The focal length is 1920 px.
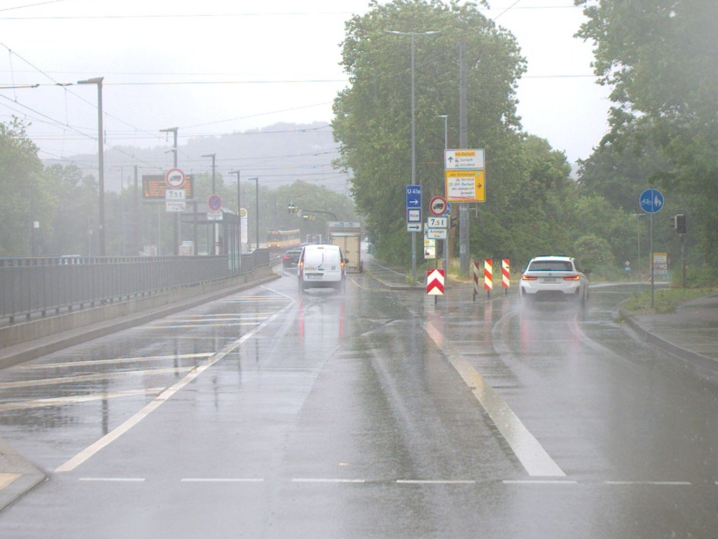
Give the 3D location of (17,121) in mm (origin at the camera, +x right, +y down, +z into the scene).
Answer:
(-1905, -815, 10726)

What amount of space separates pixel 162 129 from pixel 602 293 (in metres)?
13.5

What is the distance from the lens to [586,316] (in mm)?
52739

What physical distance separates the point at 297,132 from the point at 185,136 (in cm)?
340

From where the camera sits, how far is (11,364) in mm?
23786

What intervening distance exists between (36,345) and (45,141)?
642 inches

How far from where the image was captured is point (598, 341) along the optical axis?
5286cm

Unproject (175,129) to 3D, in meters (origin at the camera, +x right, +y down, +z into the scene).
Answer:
(-5.33, -4.02, 55.79)

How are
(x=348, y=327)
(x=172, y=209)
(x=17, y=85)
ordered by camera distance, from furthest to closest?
(x=348, y=327), (x=172, y=209), (x=17, y=85)

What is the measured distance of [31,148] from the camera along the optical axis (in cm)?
1083

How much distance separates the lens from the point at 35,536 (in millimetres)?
10165

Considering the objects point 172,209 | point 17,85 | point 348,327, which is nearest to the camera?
point 17,85

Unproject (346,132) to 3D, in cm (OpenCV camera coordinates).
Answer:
(-38, -402, 5683)

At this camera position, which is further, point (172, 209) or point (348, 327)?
point (348, 327)

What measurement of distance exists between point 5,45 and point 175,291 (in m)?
37.2

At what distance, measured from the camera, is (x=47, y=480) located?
1250cm

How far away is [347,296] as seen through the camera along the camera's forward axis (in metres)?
70.4

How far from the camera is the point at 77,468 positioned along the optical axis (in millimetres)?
13052

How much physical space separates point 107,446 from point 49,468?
192cm

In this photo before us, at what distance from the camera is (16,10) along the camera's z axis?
10.6 meters

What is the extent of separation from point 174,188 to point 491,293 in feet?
36.5

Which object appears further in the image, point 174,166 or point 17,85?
point 174,166

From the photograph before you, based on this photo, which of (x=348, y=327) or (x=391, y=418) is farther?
(x=348, y=327)
